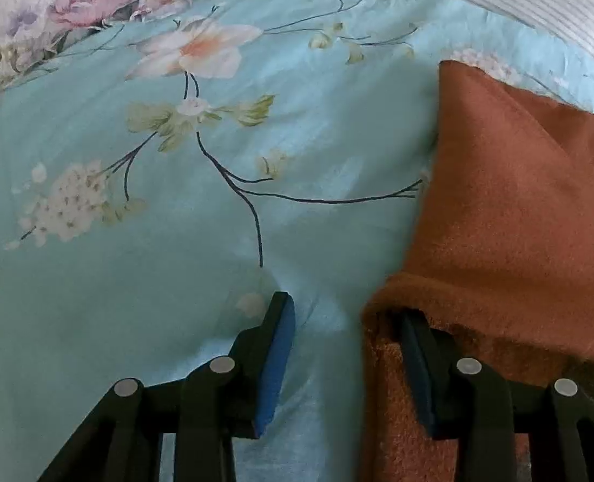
Along the viewing direction, how far away is the surface at (443, 360)?
[A] 55cm
[B] 8cm
[C] 15cm
[D] 29cm
B
How far is the surface at (121, 196) beyond the surface at (144, 331) as seen from the camera? No need to be exact.
3cm
depth of the surface at (184, 135)
[A] 28cm
[B] 17cm
B
